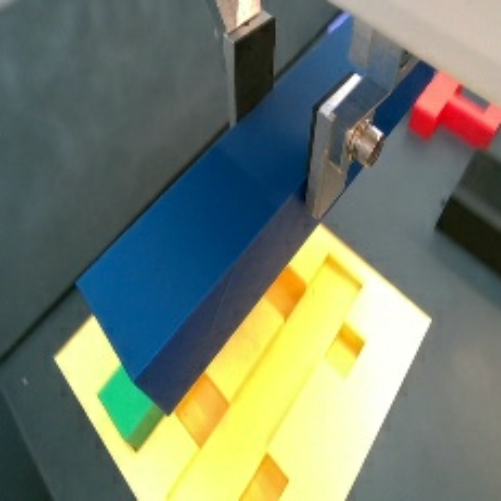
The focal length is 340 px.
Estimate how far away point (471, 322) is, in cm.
34.5
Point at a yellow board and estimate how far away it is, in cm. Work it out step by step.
Position in the image: (296, 404)
Edges: (109, 451), (427, 323)
Size in pixels = √((427 - 109)² + (451 - 323)²) = 343 px
True size ≈ 26.9 cm
Depth = focal length · true size / size in pixels = 340 · 26.9 / 343 = 26.7 cm
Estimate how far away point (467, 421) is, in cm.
30.5
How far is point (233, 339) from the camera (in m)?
0.292
